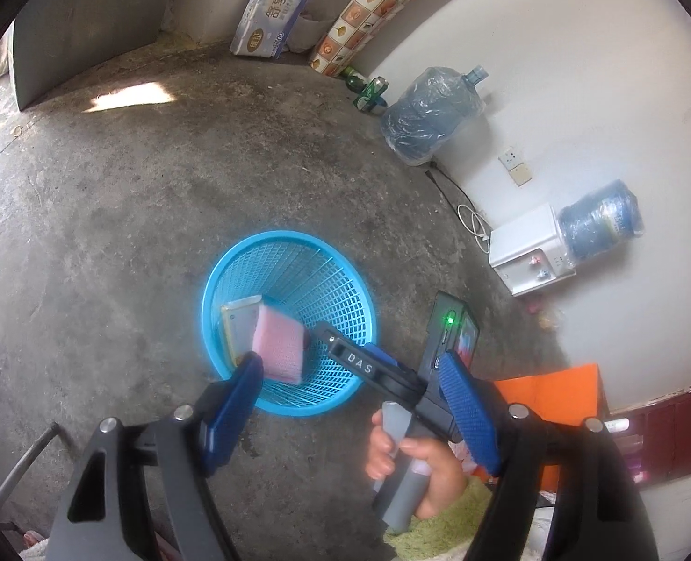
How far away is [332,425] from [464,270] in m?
0.771

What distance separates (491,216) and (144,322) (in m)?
1.458

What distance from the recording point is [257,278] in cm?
46.7

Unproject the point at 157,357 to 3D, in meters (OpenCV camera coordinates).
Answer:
(-0.339, 0.136, 0.426)

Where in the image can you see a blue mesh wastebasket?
(345,284)

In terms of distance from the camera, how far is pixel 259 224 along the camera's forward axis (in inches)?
24.89

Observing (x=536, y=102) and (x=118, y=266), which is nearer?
(x=118, y=266)

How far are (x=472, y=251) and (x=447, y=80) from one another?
2.325 feet

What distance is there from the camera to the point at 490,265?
1.201 m

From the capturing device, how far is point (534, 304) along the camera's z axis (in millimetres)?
1330

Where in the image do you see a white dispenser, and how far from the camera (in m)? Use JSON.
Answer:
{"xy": [529, 251], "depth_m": 1.049}

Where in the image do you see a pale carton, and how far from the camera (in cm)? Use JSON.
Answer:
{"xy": [240, 325], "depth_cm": 45.7}

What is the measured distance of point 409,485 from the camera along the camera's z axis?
0.197 m

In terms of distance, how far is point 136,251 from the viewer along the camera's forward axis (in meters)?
0.455

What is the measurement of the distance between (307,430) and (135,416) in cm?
34.6

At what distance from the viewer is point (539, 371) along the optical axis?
4.069 feet

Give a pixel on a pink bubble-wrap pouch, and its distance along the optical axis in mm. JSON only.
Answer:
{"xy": [278, 348], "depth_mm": 400}

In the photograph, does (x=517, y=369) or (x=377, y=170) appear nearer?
(x=377, y=170)

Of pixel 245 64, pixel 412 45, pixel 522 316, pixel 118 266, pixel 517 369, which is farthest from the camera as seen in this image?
pixel 522 316

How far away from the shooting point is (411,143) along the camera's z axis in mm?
1021

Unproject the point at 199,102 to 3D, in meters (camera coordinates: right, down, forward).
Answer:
(-0.422, -0.509, 0.631)
